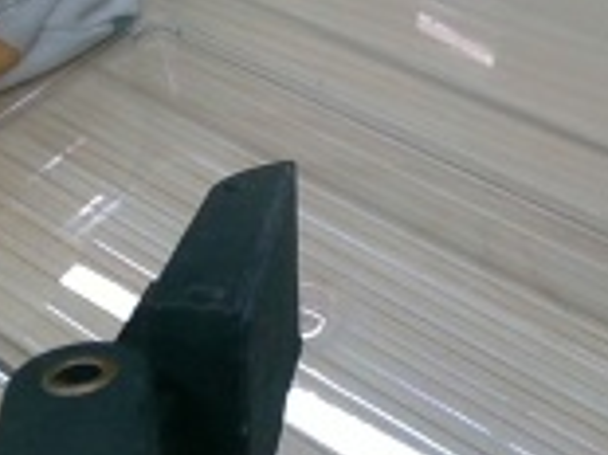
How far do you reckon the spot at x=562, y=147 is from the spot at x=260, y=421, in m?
0.211
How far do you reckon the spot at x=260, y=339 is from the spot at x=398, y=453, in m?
0.131
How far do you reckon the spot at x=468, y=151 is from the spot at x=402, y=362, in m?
0.083
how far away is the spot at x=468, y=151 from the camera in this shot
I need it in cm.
26.9
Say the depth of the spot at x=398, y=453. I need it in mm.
201
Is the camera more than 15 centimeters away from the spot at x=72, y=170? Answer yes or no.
Yes
